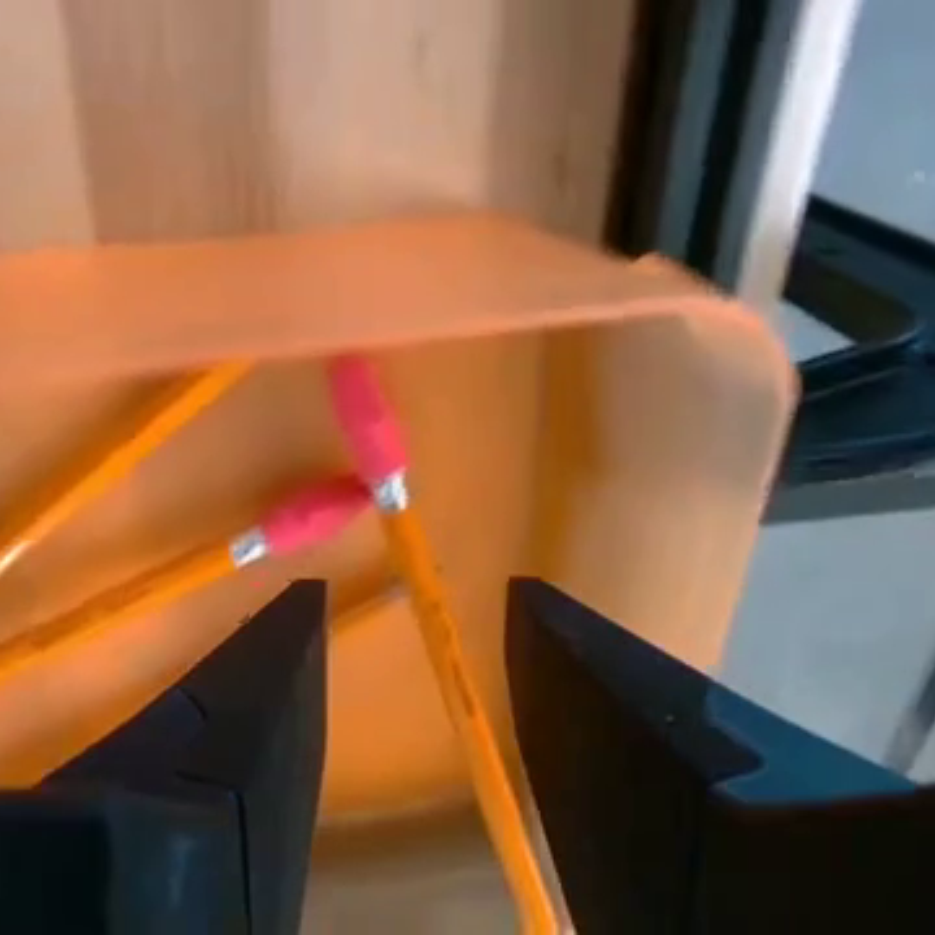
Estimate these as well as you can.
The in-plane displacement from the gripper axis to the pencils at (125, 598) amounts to 6.1 centimeters to the left and 3.7 centimeters down.
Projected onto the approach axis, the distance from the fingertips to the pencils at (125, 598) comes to 7.0 centimeters.
